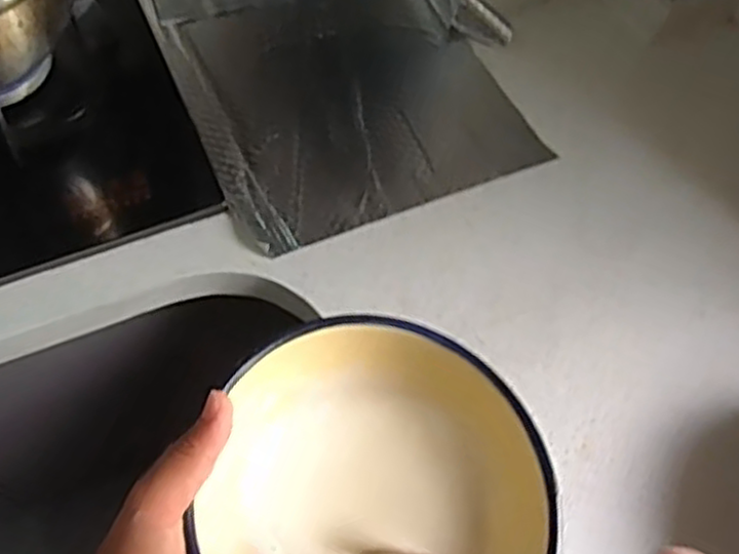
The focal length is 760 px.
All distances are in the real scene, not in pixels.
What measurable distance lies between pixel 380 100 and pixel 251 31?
0.182 metres

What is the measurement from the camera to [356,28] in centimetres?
89.5

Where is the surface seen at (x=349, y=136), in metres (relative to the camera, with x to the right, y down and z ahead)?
(-0.024, -0.150, 0.811)

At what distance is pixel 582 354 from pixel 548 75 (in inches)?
13.85

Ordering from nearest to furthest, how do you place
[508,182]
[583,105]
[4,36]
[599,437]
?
[4,36]
[599,437]
[508,182]
[583,105]

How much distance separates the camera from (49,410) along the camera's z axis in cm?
93.0

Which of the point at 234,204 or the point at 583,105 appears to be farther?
the point at 583,105

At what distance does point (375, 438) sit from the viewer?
0.422 m

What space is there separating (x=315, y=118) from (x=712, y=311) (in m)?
0.436

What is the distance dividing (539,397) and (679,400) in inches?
4.93

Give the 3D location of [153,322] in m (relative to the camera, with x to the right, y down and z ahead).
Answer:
(-0.281, 0.059, 0.960)

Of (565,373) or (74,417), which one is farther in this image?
(74,417)

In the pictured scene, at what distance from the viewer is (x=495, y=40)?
35.23 inches

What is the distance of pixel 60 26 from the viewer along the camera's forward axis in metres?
0.684

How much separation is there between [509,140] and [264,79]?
27.9 cm

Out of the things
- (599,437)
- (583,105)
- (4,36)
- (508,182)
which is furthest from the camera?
(583,105)

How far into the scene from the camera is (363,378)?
0.430m

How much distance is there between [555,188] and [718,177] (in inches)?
7.69

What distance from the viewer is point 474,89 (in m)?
0.871

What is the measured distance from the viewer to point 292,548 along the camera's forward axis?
0.391m

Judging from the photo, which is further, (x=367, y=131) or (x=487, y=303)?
(x=367, y=131)

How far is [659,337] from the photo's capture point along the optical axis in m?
0.742

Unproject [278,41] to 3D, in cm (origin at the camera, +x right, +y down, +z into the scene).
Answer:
(-10.8, -27.5, 87.5)
